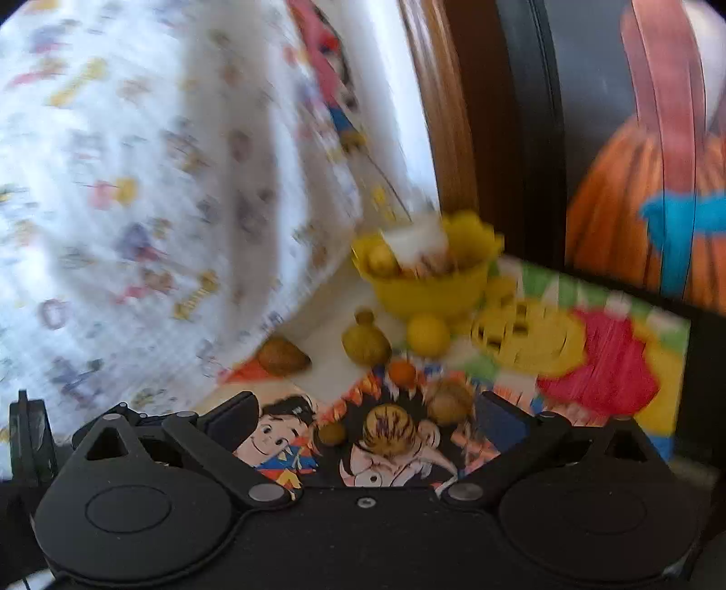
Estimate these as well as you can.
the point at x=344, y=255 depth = 0.529 m
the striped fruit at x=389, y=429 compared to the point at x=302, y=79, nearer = the striped fruit at x=389, y=429
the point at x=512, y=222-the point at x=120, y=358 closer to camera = the point at x=120, y=358
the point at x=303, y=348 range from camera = 0.508 m
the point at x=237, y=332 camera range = 0.423 m
